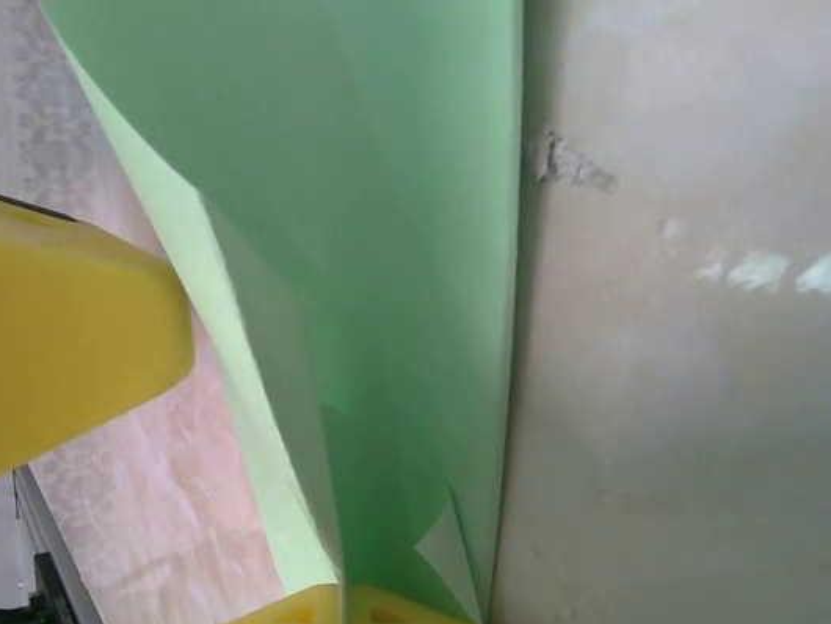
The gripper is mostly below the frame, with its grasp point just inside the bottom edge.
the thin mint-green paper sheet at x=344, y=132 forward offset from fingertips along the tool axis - 14 mm
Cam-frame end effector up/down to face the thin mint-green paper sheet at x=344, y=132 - up
